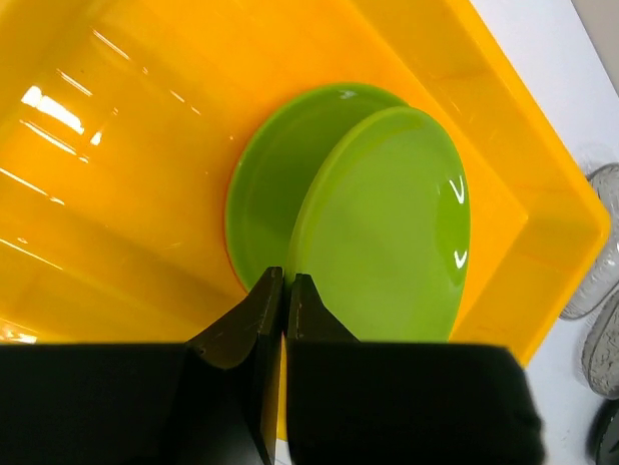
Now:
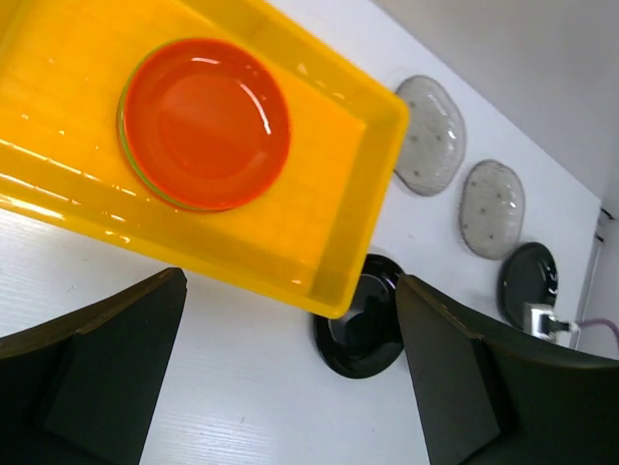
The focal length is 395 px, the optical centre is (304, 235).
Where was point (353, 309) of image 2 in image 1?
hidden
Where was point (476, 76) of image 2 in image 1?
out of view
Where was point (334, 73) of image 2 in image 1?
[537, 161]
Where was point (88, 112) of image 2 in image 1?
[185, 159]
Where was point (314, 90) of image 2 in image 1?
[486, 164]
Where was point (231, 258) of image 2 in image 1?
hidden
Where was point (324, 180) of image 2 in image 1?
hidden
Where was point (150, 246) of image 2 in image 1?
hidden
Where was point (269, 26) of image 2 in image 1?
[483, 81]
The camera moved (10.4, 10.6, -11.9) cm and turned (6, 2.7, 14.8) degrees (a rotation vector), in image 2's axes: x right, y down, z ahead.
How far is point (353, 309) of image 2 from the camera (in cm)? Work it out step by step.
In image 1: hidden, so can't triangulate
Depth ≈ 47.6 cm
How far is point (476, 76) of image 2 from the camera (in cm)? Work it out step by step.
In image 1: out of view, so can't triangulate
Depth ≈ 55.0 cm
